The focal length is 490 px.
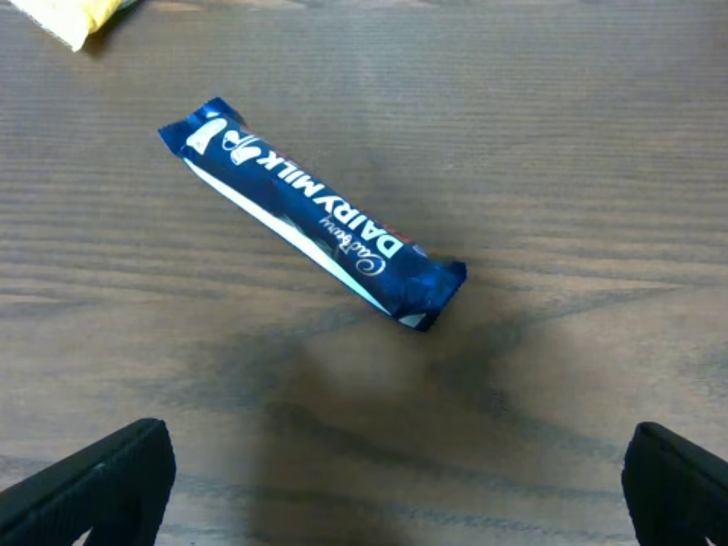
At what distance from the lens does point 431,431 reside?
18.7 centimetres

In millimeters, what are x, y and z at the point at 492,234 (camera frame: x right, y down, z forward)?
(58, -17, 220)

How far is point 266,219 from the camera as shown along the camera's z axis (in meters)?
0.222

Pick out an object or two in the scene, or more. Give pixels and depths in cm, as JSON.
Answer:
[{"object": "chocolate bar", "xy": [313, 216], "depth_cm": 20.2}]

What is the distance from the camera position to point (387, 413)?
19.1 cm

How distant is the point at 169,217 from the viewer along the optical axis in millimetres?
232

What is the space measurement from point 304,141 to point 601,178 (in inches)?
5.72

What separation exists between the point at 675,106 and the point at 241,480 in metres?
0.270

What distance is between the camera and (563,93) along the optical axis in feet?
0.824

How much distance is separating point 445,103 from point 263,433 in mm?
179

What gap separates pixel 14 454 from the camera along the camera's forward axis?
0.193 m

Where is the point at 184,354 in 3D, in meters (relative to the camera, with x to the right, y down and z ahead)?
(-0.073, 0.033, 0.205)

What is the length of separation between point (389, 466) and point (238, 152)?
0.142m

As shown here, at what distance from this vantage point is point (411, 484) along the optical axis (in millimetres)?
180

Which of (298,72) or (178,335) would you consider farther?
(298,72)

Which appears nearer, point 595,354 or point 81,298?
point 595,354

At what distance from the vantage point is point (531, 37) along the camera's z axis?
268 millimetres

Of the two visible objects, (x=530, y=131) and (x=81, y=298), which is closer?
(x=81, y=298)
